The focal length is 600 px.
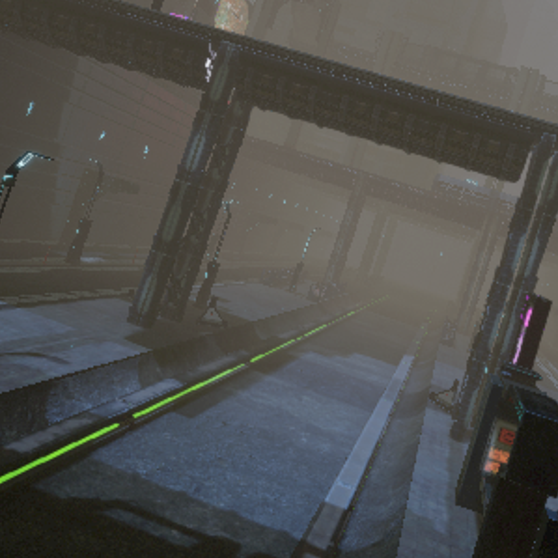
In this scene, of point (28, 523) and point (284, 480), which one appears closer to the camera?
point (28, 523)

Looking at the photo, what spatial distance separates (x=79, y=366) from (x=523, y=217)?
15.6 m

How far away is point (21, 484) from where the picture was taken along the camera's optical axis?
47.7 ft

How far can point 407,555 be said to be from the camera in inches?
522

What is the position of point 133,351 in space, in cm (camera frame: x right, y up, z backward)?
(-471, -233, -2228)

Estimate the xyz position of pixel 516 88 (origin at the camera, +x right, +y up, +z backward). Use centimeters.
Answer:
(2694, 2167, -6227)

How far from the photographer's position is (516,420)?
52.4 feet

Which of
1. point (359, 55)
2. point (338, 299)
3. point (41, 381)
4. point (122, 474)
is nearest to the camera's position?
point (122, 474)

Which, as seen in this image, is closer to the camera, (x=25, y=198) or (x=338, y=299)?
(x=25, y=198)

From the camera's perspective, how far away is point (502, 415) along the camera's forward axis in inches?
632

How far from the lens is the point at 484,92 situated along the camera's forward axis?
65.4 meters

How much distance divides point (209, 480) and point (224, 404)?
6064 mm

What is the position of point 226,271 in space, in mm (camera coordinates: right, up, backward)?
(-3775, 884, -50412)

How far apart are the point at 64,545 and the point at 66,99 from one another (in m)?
29.1

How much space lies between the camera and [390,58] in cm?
6640

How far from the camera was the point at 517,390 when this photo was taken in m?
13.9

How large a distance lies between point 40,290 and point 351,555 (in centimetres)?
1796

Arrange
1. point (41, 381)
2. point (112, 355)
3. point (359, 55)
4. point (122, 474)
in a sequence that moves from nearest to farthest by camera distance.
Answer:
point (122, 474) → point (41, 381) → point (112, 355) → point (359, 55)

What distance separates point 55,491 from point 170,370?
926 centimetres

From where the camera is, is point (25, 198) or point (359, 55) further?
point (359, 55)

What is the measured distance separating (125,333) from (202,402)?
13.8 ft

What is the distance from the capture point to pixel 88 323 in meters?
24.2

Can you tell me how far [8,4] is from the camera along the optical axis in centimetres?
2671
